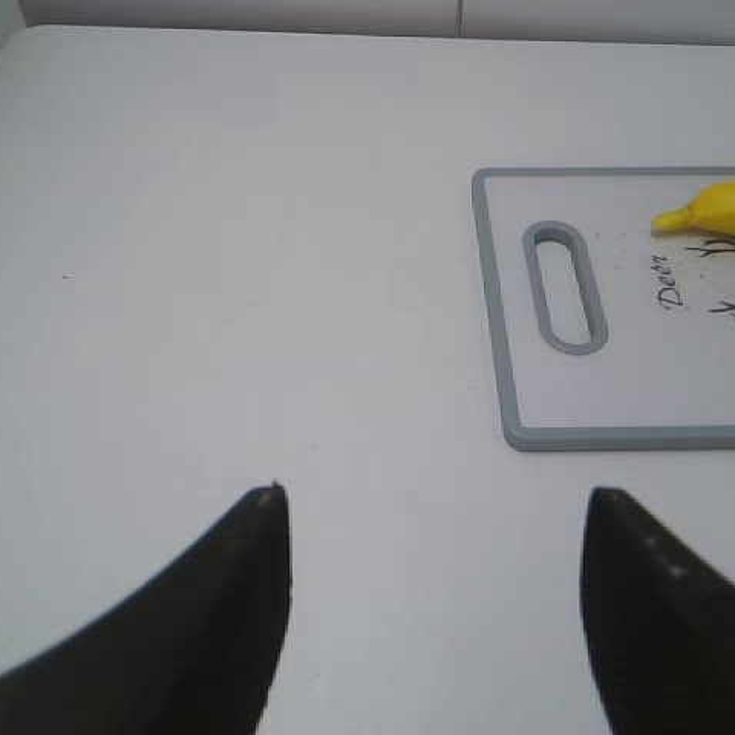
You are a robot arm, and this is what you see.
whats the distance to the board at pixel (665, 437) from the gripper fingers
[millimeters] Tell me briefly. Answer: The separation between the fingertips and the board at pixel (665, 437) measures 304 mm.
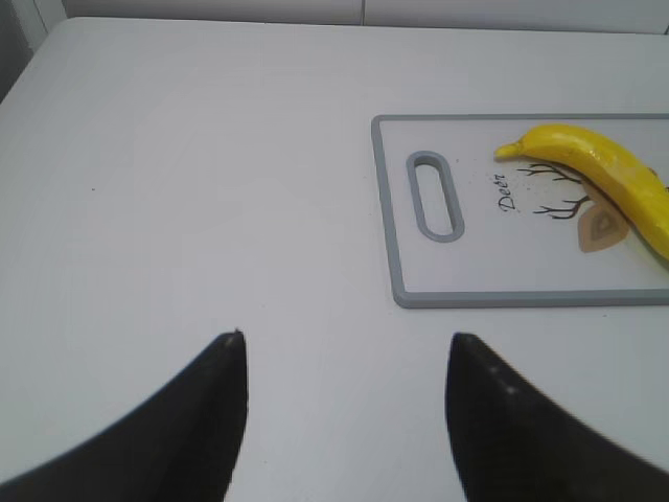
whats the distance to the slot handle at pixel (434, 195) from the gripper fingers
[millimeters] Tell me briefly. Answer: The separation between the fingertips and the slot handle at pixel (434, 195) measures 366 mm.
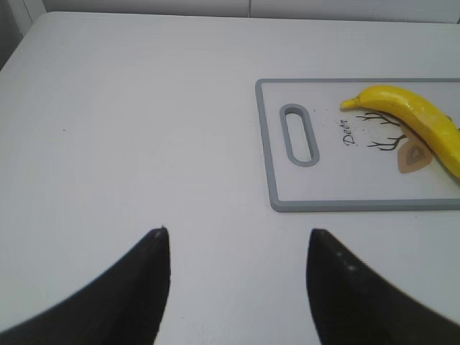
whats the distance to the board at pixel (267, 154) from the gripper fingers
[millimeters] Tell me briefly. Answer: The separation between the fingertips and the board at pixel (267, 154) measures 327 mm.
